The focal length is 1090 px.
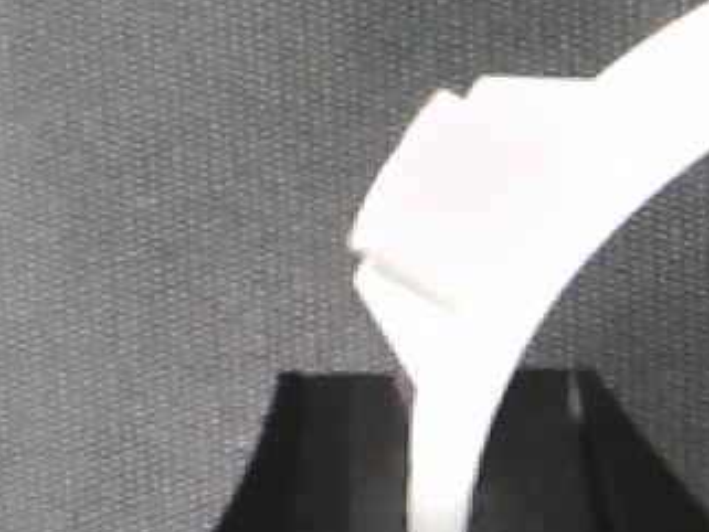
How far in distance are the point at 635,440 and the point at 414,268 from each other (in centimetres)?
2.5

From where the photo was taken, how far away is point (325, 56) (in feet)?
0.673

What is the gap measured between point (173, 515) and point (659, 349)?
0.101m

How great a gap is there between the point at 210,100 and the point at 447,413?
0.124 m

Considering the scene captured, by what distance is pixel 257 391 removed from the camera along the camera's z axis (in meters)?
0.220

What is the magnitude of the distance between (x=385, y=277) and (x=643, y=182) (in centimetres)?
2.6

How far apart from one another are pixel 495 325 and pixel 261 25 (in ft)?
0.404

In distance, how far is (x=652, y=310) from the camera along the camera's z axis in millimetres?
201

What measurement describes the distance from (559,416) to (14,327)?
5.91 inches

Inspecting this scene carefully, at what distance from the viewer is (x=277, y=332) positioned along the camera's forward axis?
0.217m

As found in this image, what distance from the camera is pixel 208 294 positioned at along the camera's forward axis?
8.59 inches

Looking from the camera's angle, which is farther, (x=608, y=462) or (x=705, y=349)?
(x=705, y=349)

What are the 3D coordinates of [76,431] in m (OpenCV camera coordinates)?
(-0.055, 0.033, 0.229)

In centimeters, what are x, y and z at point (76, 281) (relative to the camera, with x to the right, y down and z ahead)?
(-5.5, 0.3, 22.3)

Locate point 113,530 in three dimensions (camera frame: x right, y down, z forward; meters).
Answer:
(-0.048, 0.053, 0.231)

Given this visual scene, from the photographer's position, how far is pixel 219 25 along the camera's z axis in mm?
208

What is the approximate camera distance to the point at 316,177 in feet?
0.688

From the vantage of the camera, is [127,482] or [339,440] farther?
[127,482]

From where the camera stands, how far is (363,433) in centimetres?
10.7

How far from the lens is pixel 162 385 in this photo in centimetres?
22.3

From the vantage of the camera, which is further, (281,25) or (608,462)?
(281,25)

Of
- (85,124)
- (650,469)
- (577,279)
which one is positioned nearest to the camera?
(650,469)

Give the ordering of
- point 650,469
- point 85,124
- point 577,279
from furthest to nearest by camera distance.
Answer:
point 85,124 → point 577,279 → point 650,469
